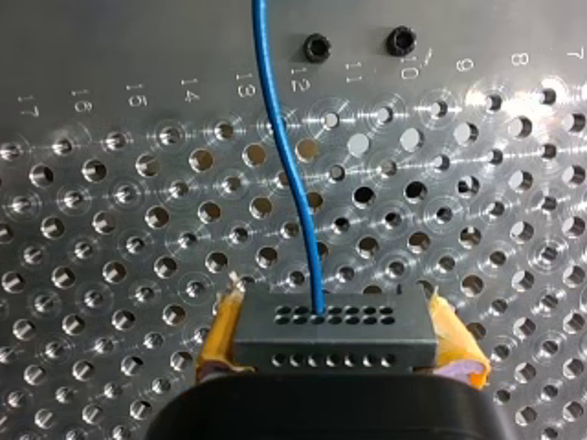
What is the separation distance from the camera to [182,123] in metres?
0.209

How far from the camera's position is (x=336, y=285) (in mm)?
219

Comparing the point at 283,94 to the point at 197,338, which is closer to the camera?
the point at 283,94

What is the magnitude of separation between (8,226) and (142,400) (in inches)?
3.44

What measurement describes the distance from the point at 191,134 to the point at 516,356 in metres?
0.157

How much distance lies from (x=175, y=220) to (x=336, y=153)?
67mm

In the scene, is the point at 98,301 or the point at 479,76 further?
the point at 98,301

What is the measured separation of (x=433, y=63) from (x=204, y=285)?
0.398 feet

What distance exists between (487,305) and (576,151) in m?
0.068

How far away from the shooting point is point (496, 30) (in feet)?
0.645

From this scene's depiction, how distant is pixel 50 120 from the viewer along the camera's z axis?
0.691 ft

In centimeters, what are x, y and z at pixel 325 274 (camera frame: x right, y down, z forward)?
(1.3, 2.1, 21.8)

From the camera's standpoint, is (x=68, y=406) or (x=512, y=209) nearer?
(x=512, y=209)

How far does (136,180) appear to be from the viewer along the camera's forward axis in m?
0.214

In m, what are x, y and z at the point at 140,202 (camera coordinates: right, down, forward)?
(-0.058, -0.007, 0.215)

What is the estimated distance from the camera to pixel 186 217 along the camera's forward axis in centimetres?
21.6

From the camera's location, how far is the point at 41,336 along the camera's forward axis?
8.98 inches

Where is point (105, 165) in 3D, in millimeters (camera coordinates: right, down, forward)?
(-70, -20, 213)

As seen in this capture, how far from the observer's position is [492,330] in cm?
21.9

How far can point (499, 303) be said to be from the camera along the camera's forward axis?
0.219 meters

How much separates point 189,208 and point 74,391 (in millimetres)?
92
